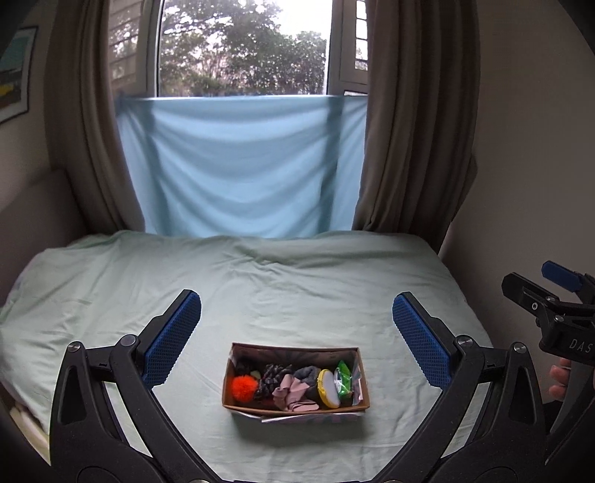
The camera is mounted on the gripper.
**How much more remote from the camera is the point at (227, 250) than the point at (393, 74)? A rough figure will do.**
28 centimetres

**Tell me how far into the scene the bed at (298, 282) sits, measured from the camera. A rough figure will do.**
81 centimetres

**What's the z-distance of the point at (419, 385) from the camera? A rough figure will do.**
49 centimetres

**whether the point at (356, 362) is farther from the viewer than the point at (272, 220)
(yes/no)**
no

